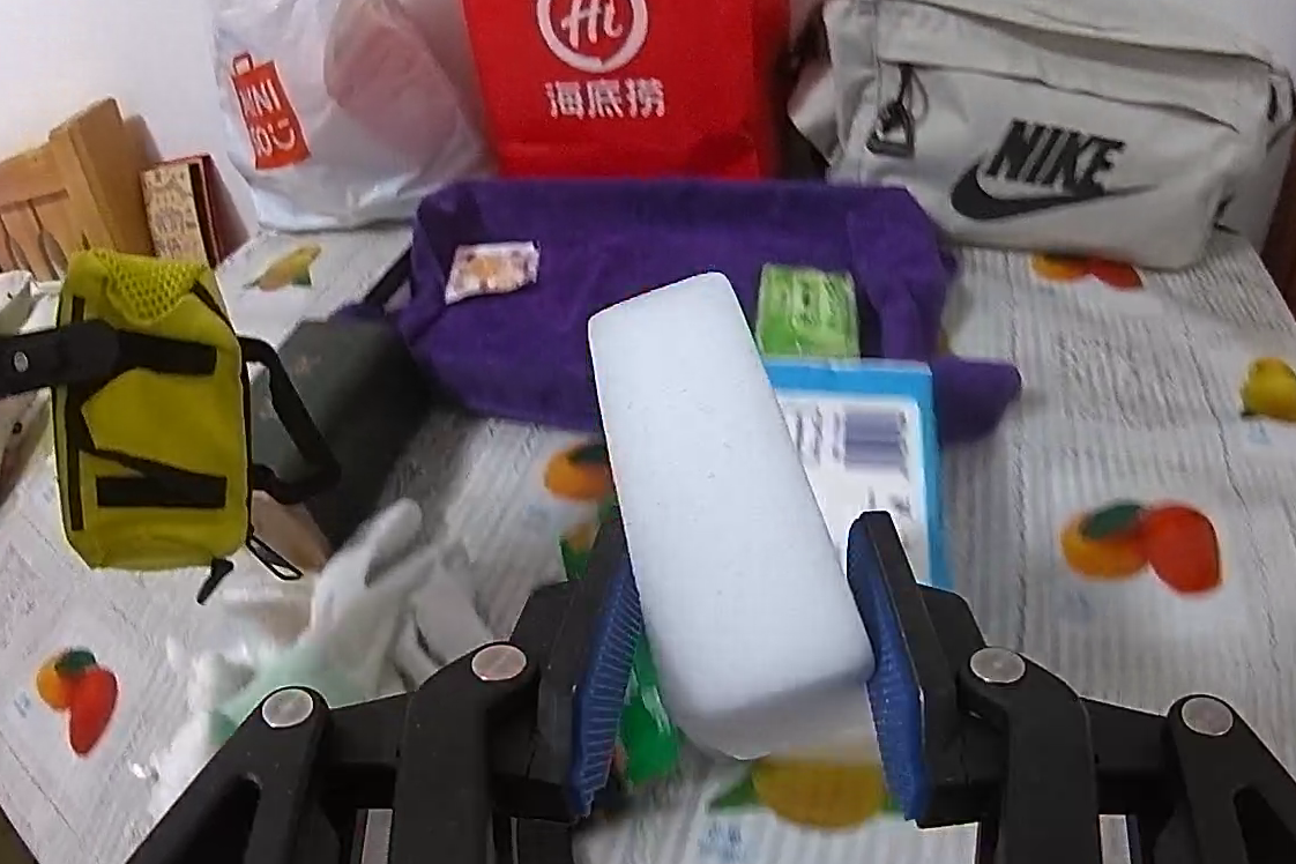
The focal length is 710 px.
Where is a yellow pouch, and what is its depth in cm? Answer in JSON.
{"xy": [158, 477], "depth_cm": 16.1}
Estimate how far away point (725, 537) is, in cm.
10.1
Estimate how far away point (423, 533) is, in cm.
31.0
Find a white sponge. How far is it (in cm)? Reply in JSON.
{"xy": [756, 628], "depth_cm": 9.1}
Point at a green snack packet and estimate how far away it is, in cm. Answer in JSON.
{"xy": [806, 310], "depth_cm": 37.8}
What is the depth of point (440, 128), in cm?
52.3
